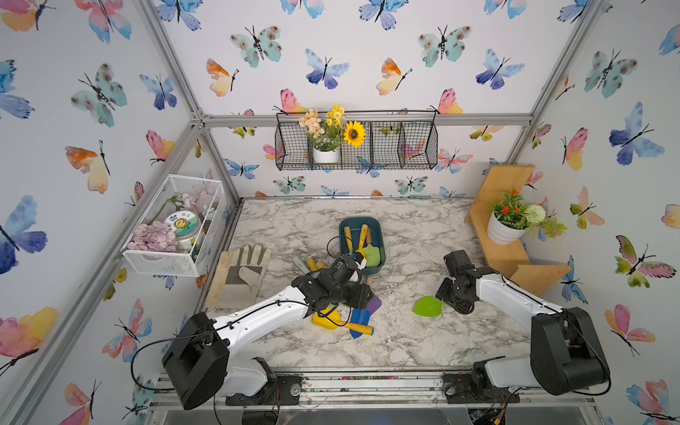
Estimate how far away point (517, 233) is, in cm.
91.0
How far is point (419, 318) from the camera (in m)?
0.884
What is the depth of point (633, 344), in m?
0.632
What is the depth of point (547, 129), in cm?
91.1
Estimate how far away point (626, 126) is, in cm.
64.1
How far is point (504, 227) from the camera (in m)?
0.889
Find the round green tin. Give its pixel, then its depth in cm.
(184, 224), 66.8 cm
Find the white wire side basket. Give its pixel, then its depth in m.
(178, 231), 0.652 m
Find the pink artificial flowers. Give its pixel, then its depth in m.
(165, 241), 0.612 m
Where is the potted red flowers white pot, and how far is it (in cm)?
(511, 216), 88.3 cm
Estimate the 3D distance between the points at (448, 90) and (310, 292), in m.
0.797
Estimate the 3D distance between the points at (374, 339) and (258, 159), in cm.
82.7
